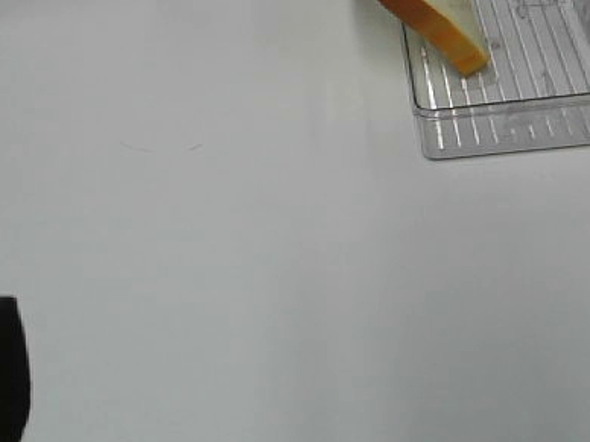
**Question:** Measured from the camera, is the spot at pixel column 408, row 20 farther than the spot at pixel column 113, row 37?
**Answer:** no

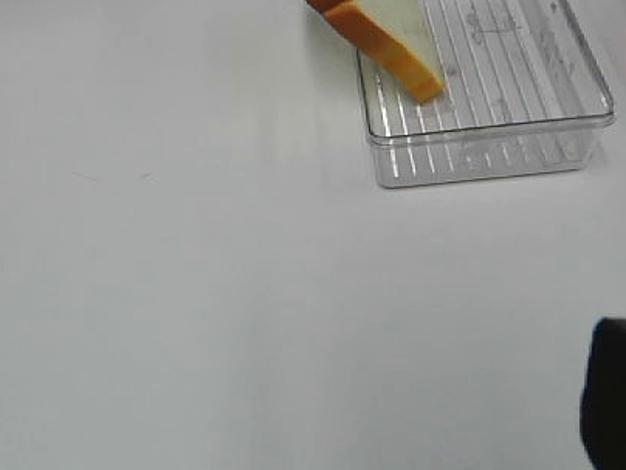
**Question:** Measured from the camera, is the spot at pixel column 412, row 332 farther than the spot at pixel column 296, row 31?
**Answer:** no

